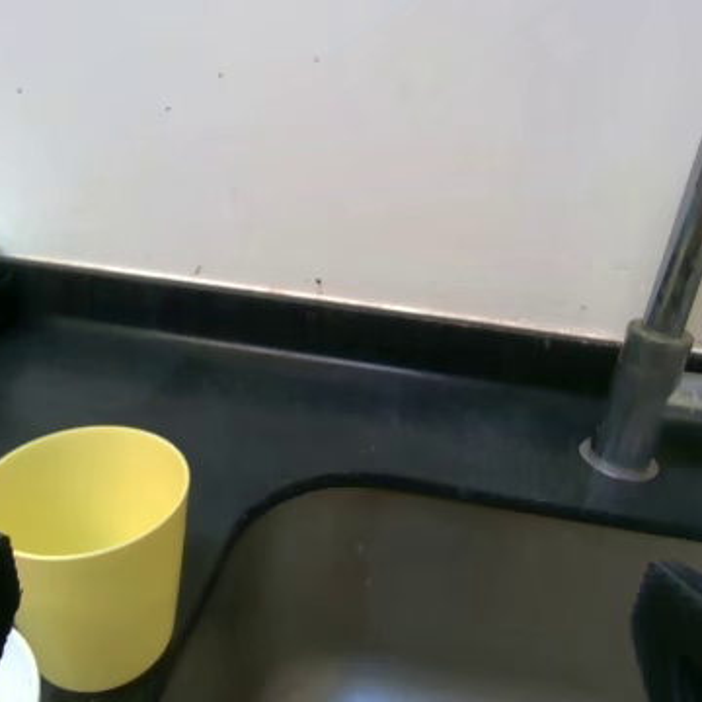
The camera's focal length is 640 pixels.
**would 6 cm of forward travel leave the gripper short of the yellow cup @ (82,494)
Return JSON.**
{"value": true}

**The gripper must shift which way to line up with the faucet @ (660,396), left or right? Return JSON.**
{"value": "right"}

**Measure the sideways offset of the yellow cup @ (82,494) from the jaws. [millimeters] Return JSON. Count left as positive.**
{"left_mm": 108}

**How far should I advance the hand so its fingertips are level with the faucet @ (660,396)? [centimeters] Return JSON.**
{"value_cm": 26.4}

